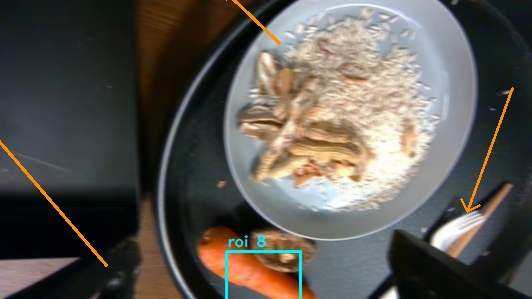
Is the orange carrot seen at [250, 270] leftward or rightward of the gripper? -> left
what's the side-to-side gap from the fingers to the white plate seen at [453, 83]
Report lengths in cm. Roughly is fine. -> 14 right
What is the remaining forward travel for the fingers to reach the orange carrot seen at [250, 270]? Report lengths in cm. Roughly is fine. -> 8
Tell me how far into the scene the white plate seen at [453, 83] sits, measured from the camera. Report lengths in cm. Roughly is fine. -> 20
